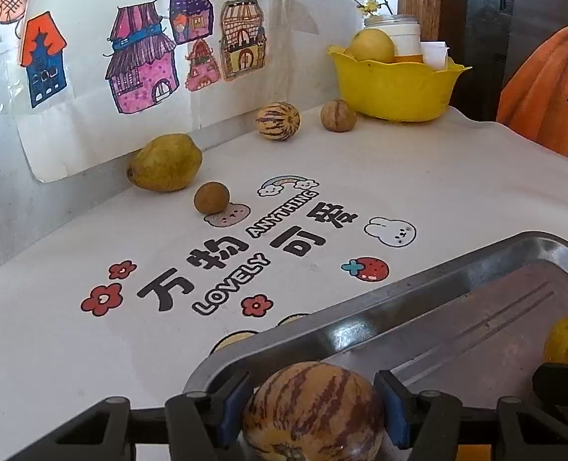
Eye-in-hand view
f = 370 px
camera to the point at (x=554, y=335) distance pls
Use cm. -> 14.1 cm
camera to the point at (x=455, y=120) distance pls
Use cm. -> 54.1 cm
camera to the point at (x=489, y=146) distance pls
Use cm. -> 45.5 cm
